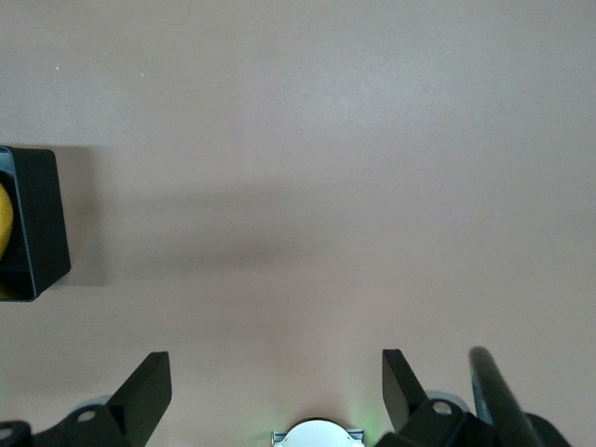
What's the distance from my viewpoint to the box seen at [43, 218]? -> Looks like 56.6 cm.
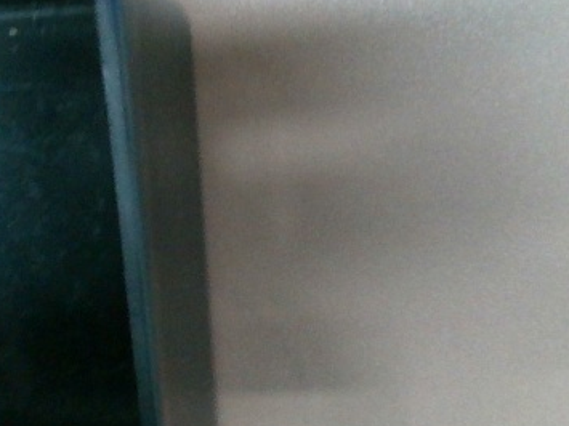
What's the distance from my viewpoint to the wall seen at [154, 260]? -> Looks like 12.1 cm.
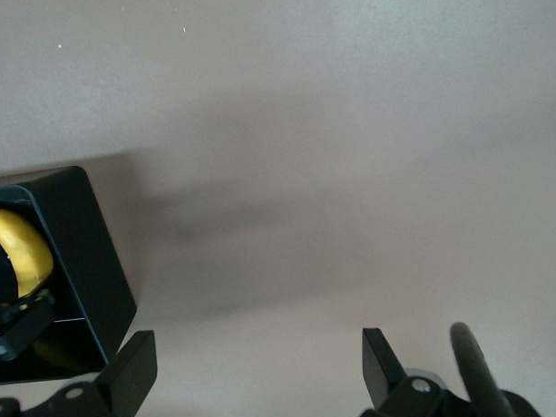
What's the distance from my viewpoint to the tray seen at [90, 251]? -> Looks like 39.9 cm.
